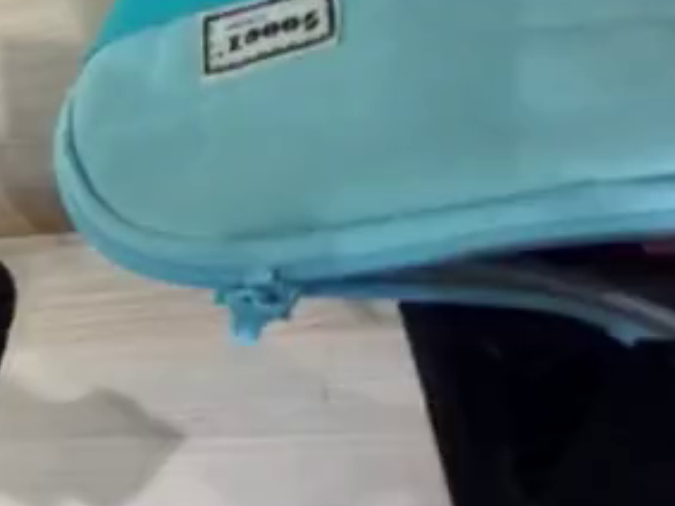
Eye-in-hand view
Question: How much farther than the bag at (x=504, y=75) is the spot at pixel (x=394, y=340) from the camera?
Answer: By about 120 mm.

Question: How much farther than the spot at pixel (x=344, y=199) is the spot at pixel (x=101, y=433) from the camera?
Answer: By about 155 mm.

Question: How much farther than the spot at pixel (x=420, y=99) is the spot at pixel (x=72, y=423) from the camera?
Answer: By about 146 mm.

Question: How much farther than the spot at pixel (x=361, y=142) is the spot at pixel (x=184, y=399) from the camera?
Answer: By about 139 mm.

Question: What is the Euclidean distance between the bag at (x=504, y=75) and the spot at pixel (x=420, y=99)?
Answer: Best guess: 17 mm.

